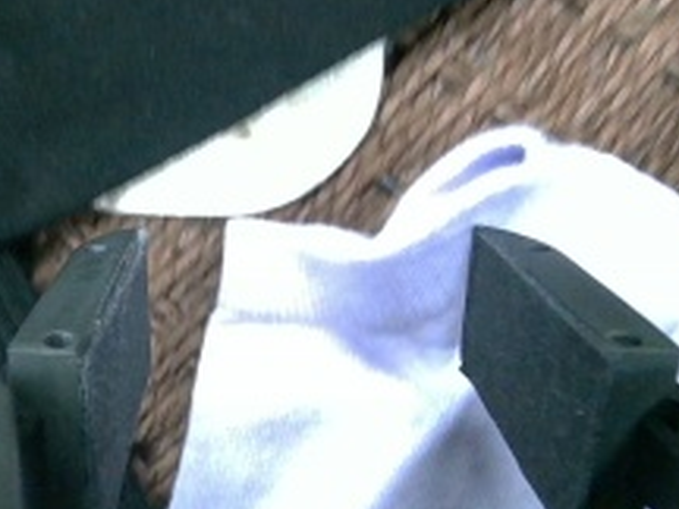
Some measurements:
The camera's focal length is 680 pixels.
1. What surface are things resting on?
They are resting on a brown, woven surface.
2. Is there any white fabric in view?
Yes, there is white fabric in view.
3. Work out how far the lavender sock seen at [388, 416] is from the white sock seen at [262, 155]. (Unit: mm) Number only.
51
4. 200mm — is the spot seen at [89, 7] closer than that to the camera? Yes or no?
Yes.
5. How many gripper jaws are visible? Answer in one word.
Two
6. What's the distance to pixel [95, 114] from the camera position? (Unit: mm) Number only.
115
